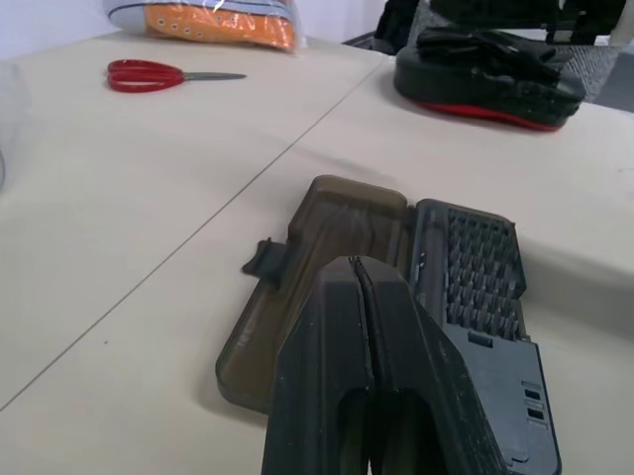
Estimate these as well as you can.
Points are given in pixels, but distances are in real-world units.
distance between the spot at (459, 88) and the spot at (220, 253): 38.1 centimetres
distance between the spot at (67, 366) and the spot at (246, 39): 57.0 centimetres
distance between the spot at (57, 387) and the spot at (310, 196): 21.1 centimetres
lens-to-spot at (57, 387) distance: 19.1 centimetres
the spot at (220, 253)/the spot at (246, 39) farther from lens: the spot at (246, 39)
